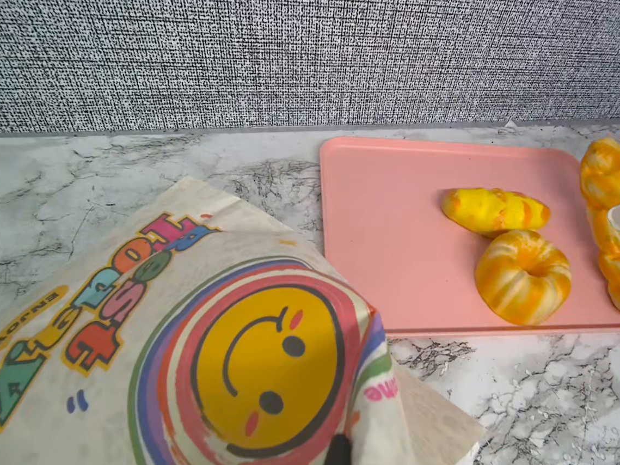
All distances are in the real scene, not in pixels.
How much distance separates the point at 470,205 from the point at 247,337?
33.2 centimetres

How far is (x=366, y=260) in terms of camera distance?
15.03 inches

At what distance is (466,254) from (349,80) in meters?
0.273

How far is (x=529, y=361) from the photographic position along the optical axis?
0.332 m

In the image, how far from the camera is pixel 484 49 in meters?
0.501

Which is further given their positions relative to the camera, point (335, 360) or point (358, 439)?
point (335, 360)

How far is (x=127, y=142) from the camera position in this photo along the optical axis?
46.9 centimetres

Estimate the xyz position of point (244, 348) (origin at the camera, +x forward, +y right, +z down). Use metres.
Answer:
(0.150, -0.026, 0.044)

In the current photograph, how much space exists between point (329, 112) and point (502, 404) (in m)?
0.409

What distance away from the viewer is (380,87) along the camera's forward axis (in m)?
0.520

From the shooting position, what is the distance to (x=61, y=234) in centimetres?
38.5

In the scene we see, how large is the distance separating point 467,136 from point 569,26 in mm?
192

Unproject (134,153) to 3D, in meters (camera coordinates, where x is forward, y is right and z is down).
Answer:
(0.459, -0.205, -0.086)

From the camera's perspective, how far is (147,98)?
49.0 cm

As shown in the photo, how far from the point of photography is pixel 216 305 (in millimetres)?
170

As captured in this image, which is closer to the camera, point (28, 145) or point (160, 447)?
point (160, 447)

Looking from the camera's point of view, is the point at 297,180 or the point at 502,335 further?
the point at 297,180
